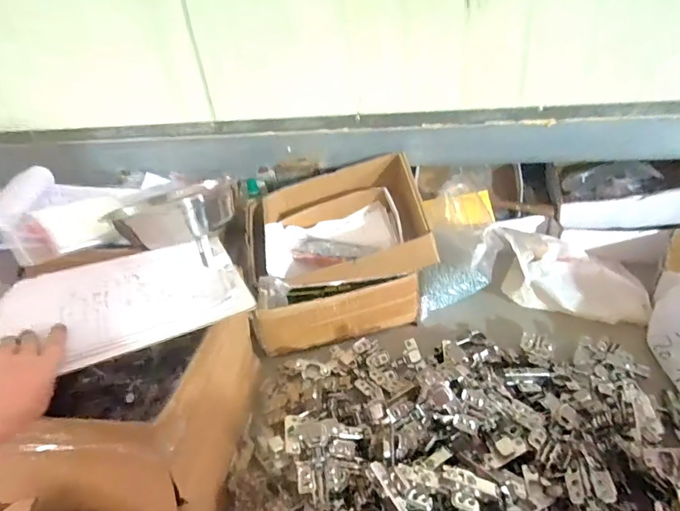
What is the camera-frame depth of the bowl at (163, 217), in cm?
77.2
